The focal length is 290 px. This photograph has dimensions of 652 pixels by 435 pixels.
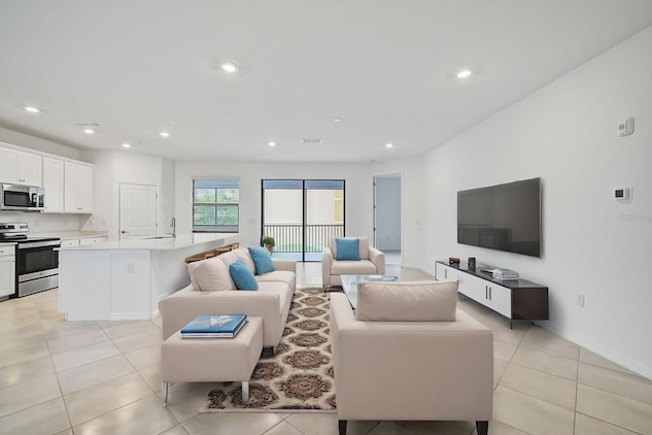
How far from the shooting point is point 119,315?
3.45 meters

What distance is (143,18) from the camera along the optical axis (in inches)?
82.8

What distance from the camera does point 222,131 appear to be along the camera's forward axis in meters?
4.89

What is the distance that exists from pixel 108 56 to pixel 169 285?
2.75 m

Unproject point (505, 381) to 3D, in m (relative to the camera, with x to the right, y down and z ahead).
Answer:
(1.35, 1.23, 2.16)

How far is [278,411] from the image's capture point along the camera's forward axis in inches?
71.4

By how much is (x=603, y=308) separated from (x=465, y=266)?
1.82 meters

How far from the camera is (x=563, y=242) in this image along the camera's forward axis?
116 inches

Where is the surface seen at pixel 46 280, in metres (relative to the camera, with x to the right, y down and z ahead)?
(-4.63, 1.05, 4.78)

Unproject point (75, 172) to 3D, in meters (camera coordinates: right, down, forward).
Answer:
(-4.96, -0.89, 5.70)

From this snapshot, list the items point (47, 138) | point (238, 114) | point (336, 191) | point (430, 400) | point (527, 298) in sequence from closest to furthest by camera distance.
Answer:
1. point (430, 400)
2. point (527, 298)
3. point (238, 114)
4. point (47, 138)
5. point (336, 191)

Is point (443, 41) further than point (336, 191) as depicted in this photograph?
No

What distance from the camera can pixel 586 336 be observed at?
2.71 m

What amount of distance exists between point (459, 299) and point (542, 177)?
6.74 feet

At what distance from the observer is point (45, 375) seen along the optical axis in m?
2.26

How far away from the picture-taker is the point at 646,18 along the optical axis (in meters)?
2.13

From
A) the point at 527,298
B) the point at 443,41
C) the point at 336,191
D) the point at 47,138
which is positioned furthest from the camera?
the point at 336,191

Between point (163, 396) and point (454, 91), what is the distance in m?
3.89

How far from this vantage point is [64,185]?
17.9ft

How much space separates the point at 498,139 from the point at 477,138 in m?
0.52

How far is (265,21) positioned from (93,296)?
3.58 meters

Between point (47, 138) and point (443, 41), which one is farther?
point (47, 138)
